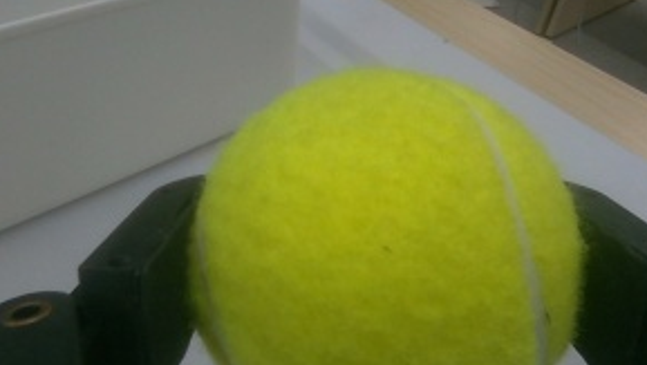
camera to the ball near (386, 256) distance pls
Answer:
I'd estimate 5.4 cm.
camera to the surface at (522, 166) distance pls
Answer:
I'd estimate 6.1 cm.
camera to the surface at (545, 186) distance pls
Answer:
I'd estimate 6.2 cm.
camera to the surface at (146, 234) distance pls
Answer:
I'd estimate 6.4 cm.
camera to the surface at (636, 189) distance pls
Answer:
I'd estimate 25.4 cm.
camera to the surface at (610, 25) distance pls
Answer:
I'd estimate 168.4 cm.
